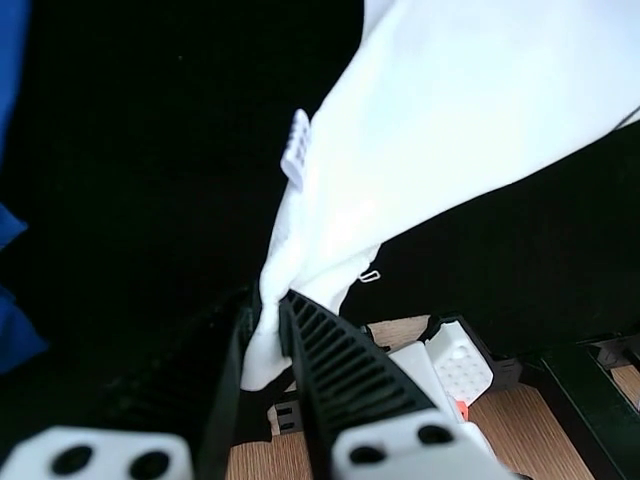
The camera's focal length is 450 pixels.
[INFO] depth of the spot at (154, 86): 14.1 centimeters
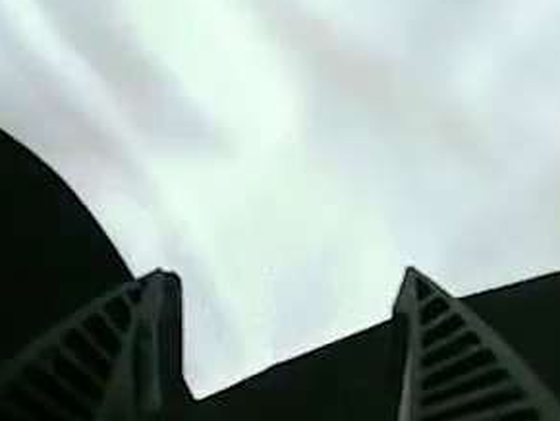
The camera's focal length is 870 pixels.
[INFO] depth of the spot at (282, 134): 16.6 centimeters
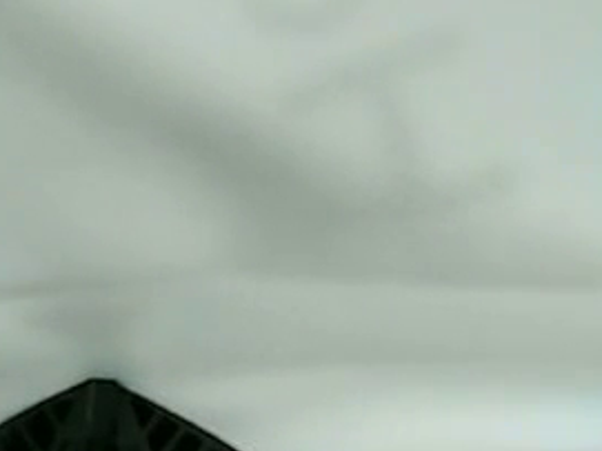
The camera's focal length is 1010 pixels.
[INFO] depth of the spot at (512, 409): 16.3 centimeters
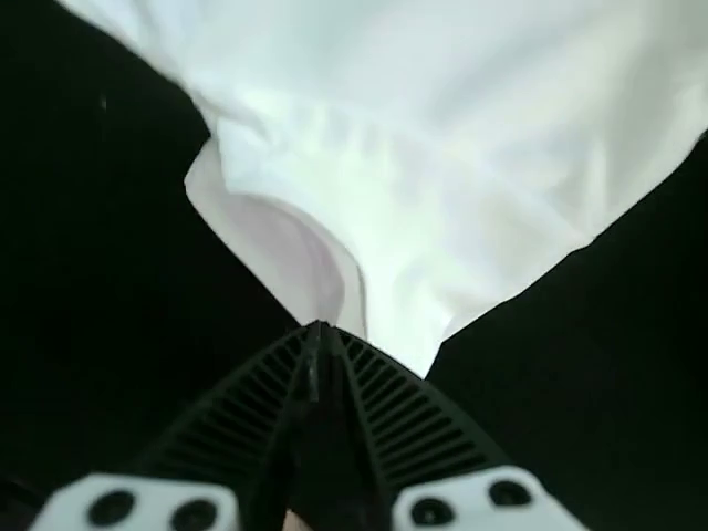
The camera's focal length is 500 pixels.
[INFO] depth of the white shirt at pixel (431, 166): 17.1 centimeters
